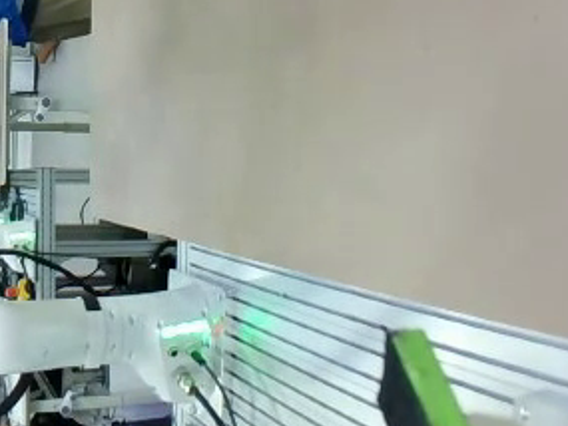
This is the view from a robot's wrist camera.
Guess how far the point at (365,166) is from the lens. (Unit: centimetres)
55.9
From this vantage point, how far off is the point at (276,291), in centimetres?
96.4
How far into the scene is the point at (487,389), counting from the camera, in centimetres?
60.5
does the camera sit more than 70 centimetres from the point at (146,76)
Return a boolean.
true
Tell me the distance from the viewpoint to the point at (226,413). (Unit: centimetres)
108.8
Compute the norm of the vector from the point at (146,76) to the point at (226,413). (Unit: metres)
0.526
